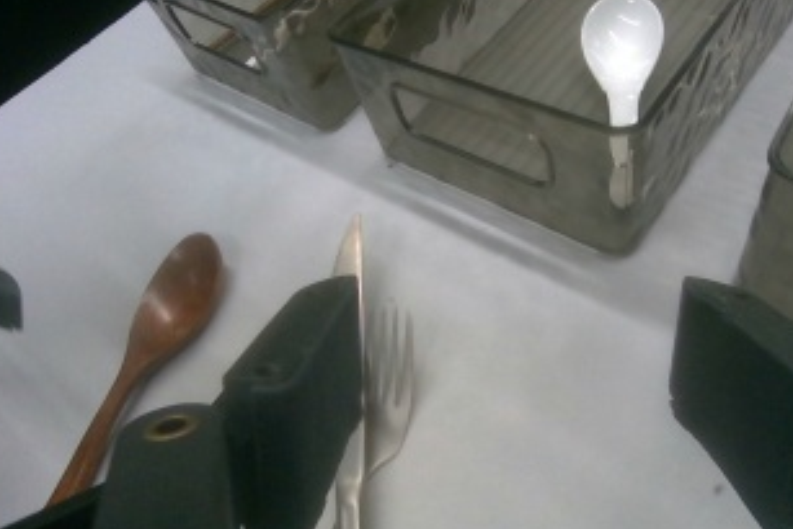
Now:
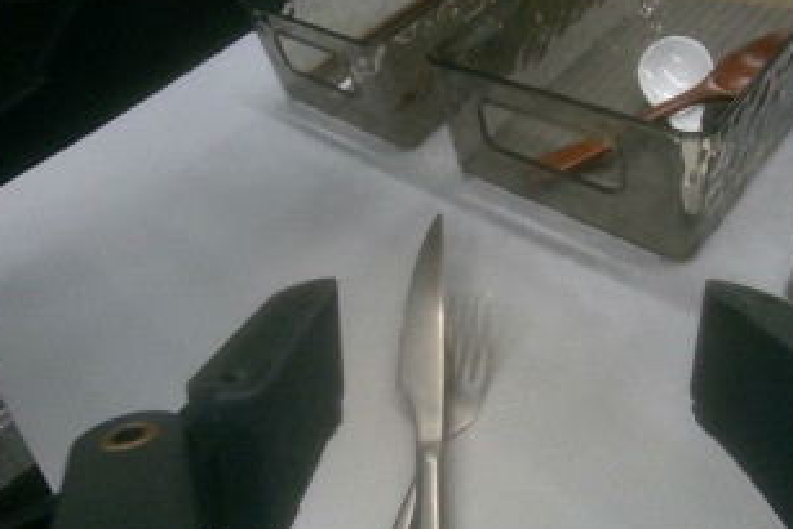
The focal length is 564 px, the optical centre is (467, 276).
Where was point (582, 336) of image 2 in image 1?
[516, 347]
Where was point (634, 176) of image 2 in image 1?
[562, 169]
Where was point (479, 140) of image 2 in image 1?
[397, 126]
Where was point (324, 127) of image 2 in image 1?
[237, 107]
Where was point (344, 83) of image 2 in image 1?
[249, 60]
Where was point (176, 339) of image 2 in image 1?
[82, 366]
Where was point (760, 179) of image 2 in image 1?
[707, 154]
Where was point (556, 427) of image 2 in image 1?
[488, 452]
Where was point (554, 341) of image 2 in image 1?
[485, 354]
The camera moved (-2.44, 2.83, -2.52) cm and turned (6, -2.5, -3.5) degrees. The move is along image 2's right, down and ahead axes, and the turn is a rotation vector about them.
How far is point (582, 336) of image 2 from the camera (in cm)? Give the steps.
In image 1: (516, 347)
Lens distortion: small
With the camera's turn undone = (516, 347) rotated by (-6, 2.5, 3.5) degrees = (536, 412)
Disparity in y = 412 - 336 = 76 px
Pixels from centre = 412 - 276 = 136 px
Depth = (focal length * move down - pixels from centre * move ahead) / disparity = (564 * 2.83 - 136 * (-2.52)) / 76 = (1596.12 - (-342.72)) / 76 = 1938.84 / 76 = 25.5 cm
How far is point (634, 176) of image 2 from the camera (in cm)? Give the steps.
In image 1: (562, 169)
Lens distortion: small
With the camera's turn undone = (562, 169) rotated by (-6, 2.5, 3.5) degrees = (591, 235)
Disparity in y = 235 - 176 = 59 px
Pixels from centre = 235 - 276 = -41 px
Depth = (focal length * move down - pixels from centre * move ahead) / disparity = (564 * 2.83 - (-41) * (-2.52)) / 59 = (1596.12 - 103.32) / 59 = 1492.8 / 59 = 25.3 cm
